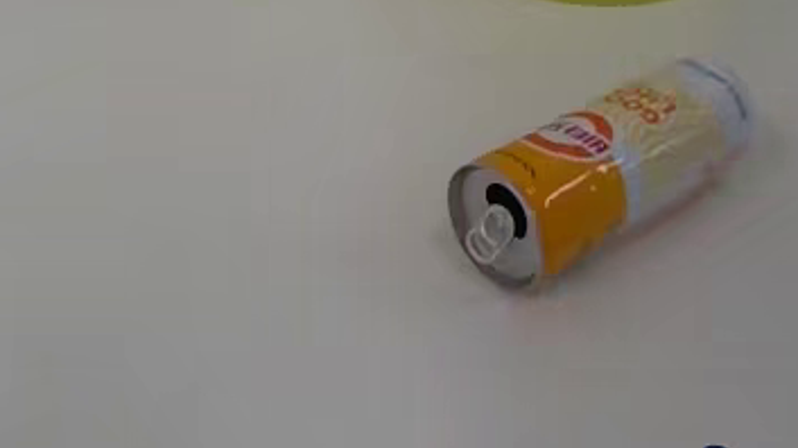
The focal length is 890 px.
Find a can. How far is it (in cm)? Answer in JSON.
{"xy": [600, 173], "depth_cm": 33.0}
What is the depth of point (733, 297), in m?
0.33
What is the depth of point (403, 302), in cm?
34.2
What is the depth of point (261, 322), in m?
0.34
